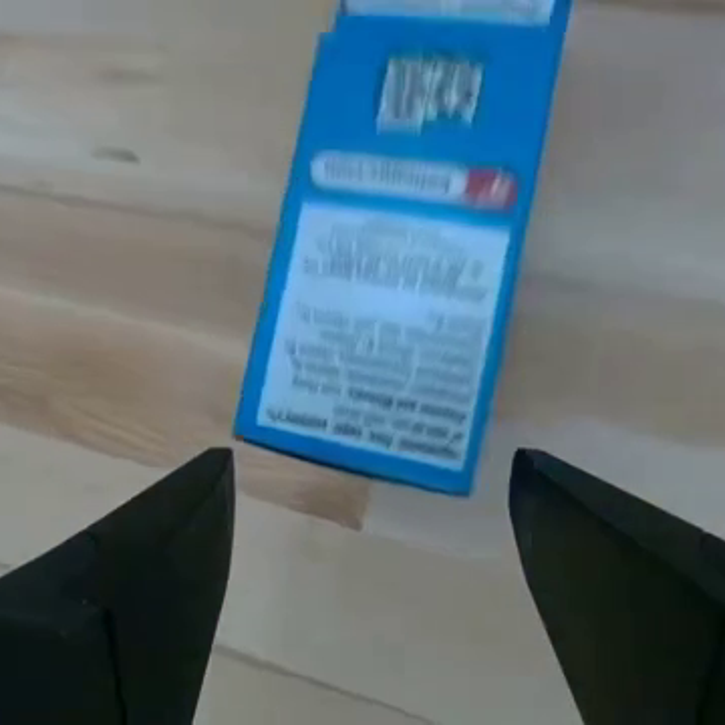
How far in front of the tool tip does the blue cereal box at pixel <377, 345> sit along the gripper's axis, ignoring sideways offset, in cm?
0.9 centimetres
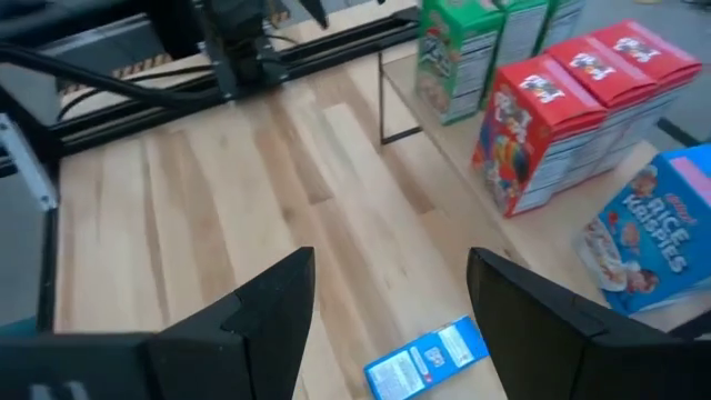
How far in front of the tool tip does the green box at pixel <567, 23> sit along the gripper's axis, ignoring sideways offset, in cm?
30.5 centimetres
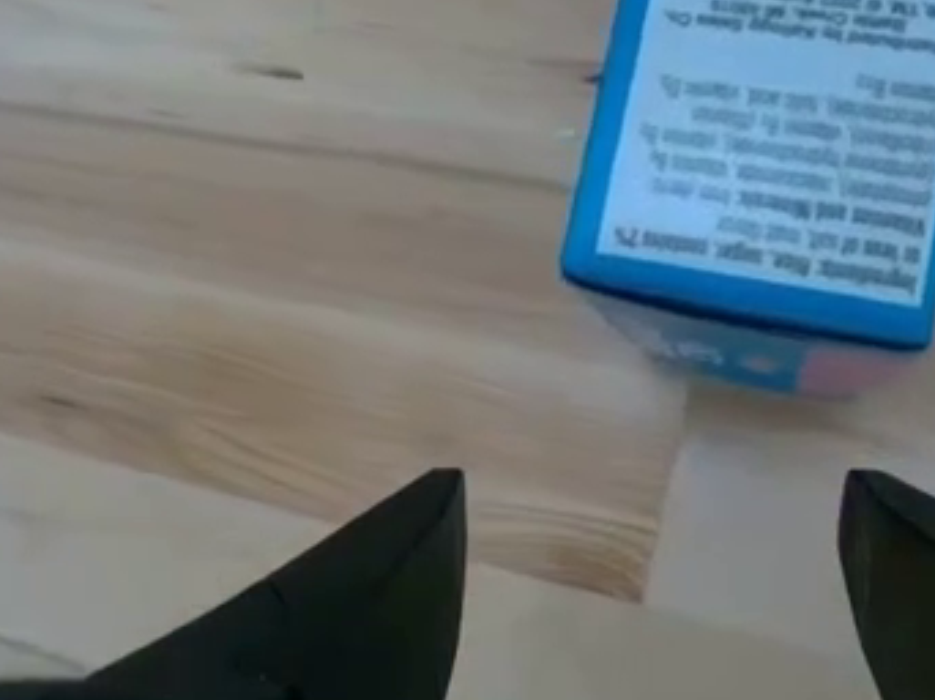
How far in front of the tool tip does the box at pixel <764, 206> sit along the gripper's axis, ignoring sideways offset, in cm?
0.8 centimetres
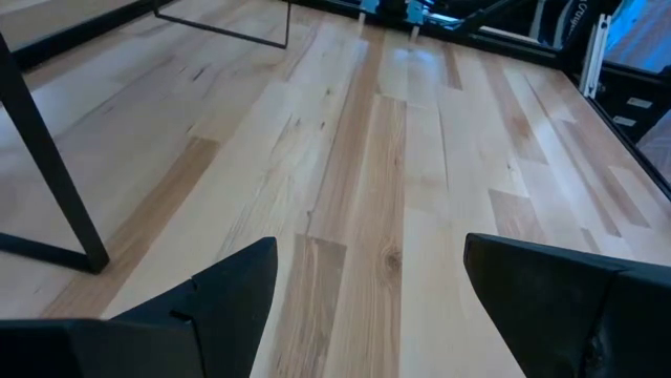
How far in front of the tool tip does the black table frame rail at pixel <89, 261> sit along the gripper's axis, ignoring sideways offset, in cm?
7.8 centimetres
